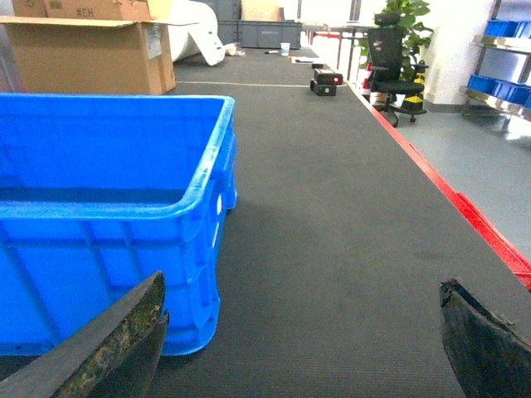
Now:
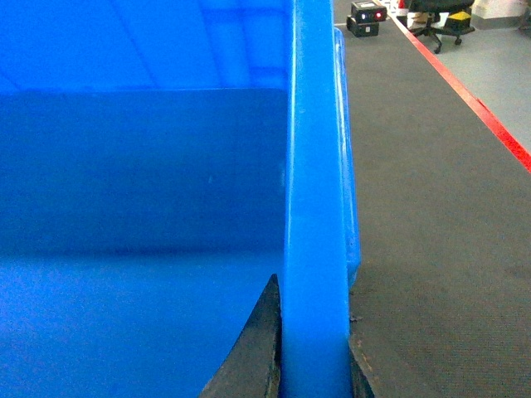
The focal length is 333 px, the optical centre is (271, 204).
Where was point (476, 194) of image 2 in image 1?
[397, 203]
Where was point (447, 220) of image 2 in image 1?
[371, 218]
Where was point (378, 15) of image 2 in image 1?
[336, 79]
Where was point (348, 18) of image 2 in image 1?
[312, 81]
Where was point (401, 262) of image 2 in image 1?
[330, 242]
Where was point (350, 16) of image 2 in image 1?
[313, 79]
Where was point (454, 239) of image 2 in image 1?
[374, 229]
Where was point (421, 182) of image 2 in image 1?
[355, 193]
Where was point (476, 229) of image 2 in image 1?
[393, 224]
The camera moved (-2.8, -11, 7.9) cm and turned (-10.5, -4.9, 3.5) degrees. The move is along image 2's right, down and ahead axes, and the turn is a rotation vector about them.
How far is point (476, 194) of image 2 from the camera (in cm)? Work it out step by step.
In image 1: (397, 203)
Lens distortion: small
Without the rotation = (397, 203) rotated by (10.5, 4.9, -3.5) degrees = (431, 131)
Disparity in y = 131 − 194 = -63 px
Pixels from centre = 131 − 204 = -73 px
Depth = (focal length × move down − pixels from centre × move ahead) / disparity = (333 × (-11) − (-73) × 7.9) / (-63) = (-3663 − (-576.7)) / (-63) = -3086.3 / (-63) = 49.0 cm
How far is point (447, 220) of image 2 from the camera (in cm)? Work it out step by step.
In image 1: (371, 218)
Lens distortion: small
Without the rotation = (371, 218) rotated by (10.5, 4.9, -3.5) degrees = (403, 149)
Disparity in y = 149 − 220 = -71 px
Pixels from centre = 149 − 204 = -55 px
Depth = (focal length × move down − pixels from centre × move ahead) / disparity = (333 × (-11) − (-55) × 7.9) / (-71) = (-3663 − (-434.5)) / (-71) = -3228.5 / (-71) = 45.5 cm
